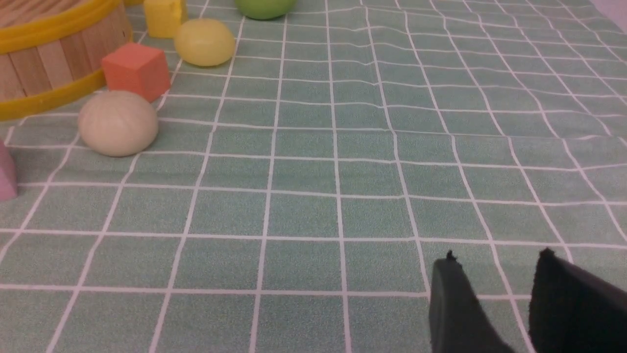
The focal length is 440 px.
Question: Which is nearer in depth, the surface at (392, 21) or the surface at (354, 247)?
Answer: the surface at (354, 247)

Question: Estimate the camera's range to the surface at (35, 75). [centimeters] Roughly is fine.
Answer: approximately 34 cm

Question: How much is the distance from the surface at (354, 247) to the surface at (598, 43) (centimeters)? Roughly is fine.
Answer: approximately 42 cm

Question: In terms of distance to the camera, which is greater: the surface at (573, 109) or the surface at (580, 181)?
Answer: the surface at (573, 109)

Question: Judging by depth only, is the surface at (42, 22) nearer to the viewer than the surface at (598, 43)?
Answer: yes

